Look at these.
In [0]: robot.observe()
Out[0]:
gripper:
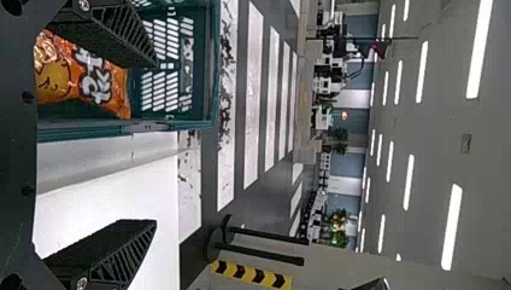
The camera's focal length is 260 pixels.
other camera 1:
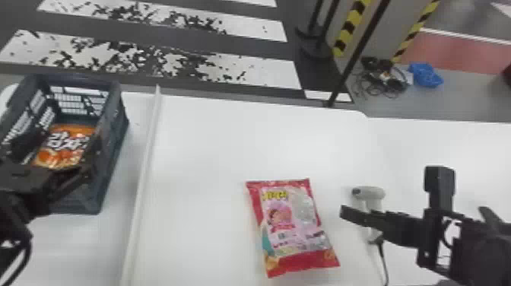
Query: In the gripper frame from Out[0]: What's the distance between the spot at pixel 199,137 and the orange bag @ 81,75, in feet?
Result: Close to 6.2 ft.
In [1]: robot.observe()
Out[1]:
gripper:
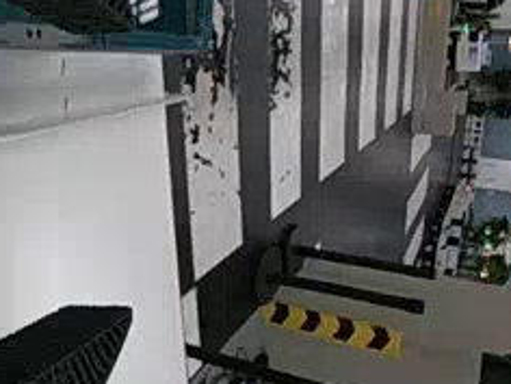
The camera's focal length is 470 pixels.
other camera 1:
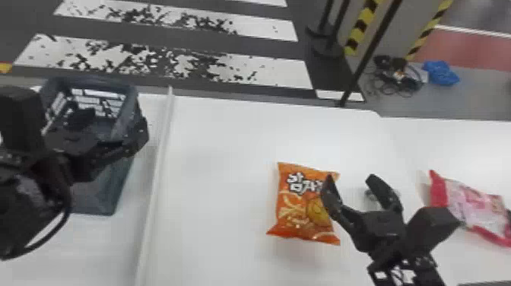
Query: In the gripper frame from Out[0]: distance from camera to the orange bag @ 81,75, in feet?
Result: About 1.0 ft.
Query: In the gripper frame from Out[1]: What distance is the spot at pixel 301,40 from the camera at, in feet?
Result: Approximately 8.9 ft.
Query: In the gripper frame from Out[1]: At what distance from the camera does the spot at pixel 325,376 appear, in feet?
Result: Depth: 8.6 ft.
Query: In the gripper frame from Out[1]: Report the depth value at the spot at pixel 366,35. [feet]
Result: I'd estimate 12.6 ft.
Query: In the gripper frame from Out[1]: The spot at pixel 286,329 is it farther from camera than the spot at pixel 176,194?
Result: Yes
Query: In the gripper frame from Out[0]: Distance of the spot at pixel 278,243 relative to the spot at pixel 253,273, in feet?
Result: It's about 2.7 ft.
